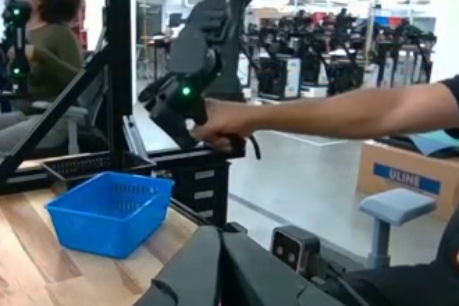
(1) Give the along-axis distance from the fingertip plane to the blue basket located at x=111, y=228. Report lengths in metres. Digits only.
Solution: 0.375
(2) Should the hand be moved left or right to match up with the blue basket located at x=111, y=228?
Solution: left
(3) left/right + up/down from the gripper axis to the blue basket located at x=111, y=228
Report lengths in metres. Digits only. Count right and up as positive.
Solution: -0.095, -0.187
